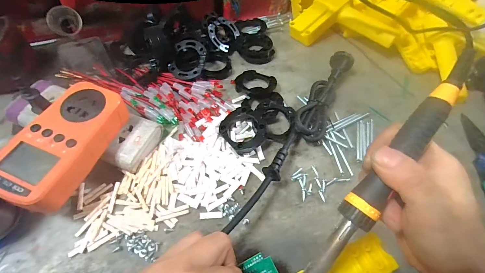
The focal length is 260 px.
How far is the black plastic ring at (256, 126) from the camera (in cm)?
31.5
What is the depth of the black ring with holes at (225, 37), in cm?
41.1
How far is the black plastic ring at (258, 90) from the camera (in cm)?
36.8
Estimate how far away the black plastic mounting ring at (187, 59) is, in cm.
36.8
